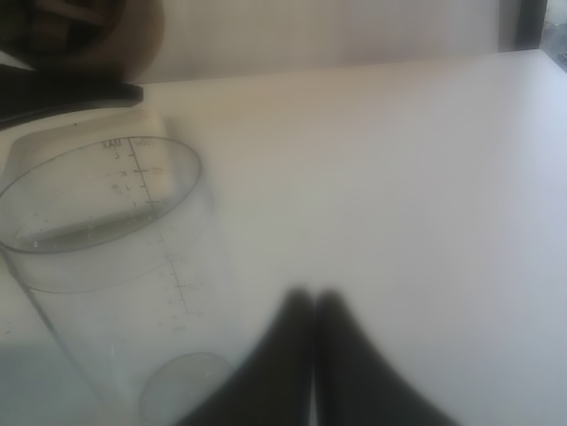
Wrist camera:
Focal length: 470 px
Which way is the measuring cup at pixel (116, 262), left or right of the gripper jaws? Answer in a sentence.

To bring the tool in line with the measuring cup at pixel (116, 262), nudge it left.

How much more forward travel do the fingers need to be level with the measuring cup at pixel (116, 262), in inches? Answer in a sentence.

For the fingertips to be even with the measuring cup at pixel (116, 262), the arm must advance 3.0 inches.

